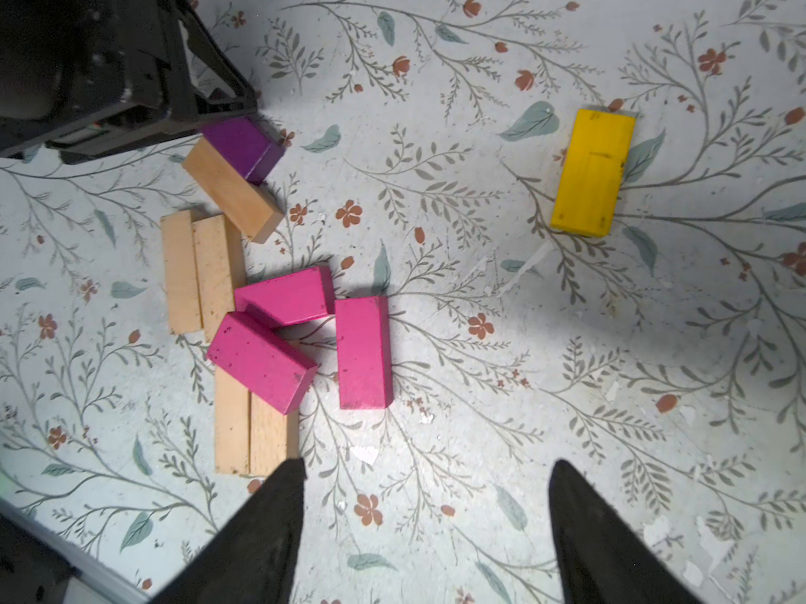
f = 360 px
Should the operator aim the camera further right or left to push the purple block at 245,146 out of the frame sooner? Right
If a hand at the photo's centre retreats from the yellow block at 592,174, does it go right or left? Left
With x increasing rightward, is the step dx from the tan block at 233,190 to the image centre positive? Yes
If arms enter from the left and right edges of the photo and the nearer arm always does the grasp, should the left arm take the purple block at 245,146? Yes
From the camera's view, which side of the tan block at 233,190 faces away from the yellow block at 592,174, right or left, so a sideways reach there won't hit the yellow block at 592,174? Left
